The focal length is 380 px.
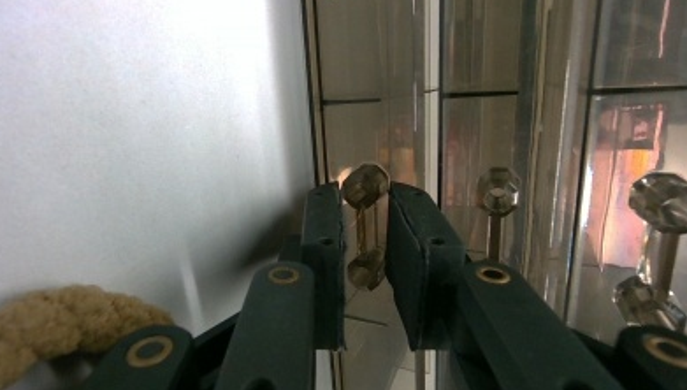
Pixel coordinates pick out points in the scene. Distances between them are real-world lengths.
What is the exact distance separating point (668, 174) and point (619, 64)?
0.026 metres

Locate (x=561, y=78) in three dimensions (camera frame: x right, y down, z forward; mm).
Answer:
(49, -27, 87)

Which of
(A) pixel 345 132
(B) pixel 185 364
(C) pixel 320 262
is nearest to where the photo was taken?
(B) pixel 185 364

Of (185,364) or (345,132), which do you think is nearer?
(185,364)

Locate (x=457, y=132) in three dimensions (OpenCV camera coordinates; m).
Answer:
(0.029, -0.016, 0.099)

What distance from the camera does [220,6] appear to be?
0.077 meters

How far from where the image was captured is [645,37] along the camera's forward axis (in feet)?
0.264

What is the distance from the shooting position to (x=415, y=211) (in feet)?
0.272

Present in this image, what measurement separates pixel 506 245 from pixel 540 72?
0.043 meters

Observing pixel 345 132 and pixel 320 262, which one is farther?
pixel 345 132

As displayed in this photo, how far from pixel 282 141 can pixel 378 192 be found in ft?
0.098

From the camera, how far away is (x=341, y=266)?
7.6cm

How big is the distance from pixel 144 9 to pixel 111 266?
0.140 feet

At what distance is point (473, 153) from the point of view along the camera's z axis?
98 millimetres

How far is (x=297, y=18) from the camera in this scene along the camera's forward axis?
10.4cm

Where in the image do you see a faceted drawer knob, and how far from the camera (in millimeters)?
[364,185], 92 millimeters

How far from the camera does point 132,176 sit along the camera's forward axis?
0.062m

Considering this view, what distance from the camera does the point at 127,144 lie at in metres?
0.061
